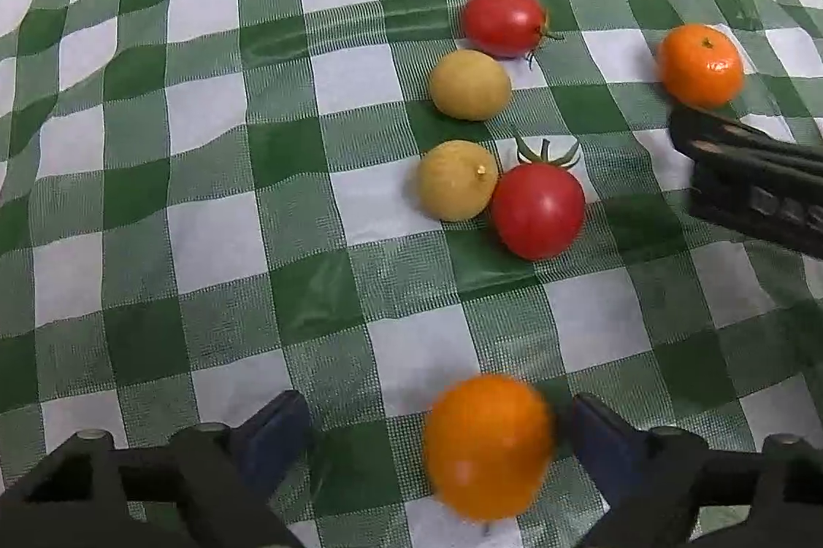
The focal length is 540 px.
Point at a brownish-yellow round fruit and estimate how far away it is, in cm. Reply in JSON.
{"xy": [469, 85], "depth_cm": 18.8}
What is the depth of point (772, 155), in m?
0.131
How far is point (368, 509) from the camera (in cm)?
14.8
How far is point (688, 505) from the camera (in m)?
0.076
